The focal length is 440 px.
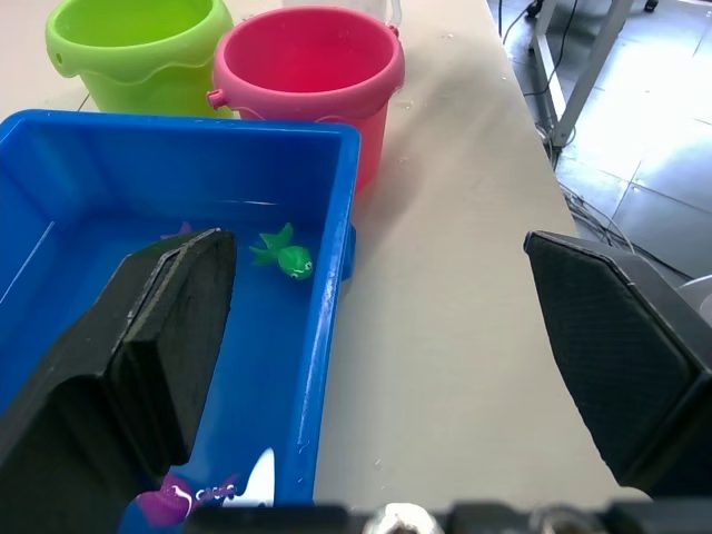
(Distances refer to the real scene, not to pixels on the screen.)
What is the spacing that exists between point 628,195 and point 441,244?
131.3 centimetres

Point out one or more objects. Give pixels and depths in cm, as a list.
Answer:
- purple fish (167, 503): 17.5 cm

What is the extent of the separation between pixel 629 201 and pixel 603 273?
1.473 m

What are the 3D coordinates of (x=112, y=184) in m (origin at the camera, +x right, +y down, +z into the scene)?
(-0.147, -0.049, 0.262)

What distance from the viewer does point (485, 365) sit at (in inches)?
8.90

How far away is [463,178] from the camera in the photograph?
322 mm

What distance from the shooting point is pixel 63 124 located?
235 mm

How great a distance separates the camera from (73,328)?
0.058 metres

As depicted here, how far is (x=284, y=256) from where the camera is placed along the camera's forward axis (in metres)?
0.246

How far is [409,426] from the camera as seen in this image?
0.681 ft

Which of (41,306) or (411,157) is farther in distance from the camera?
(411,157)

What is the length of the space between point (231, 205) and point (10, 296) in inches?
4.85

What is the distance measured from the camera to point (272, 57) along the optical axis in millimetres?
288

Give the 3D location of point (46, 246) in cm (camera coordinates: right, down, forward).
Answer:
(-17.8, -1.1, 24.9)

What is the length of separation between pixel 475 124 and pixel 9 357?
1.154ft

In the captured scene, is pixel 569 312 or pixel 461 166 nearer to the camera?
pixel 569 312

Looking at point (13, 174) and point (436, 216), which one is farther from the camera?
point (436, 216)

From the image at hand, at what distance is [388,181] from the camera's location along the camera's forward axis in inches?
12.58
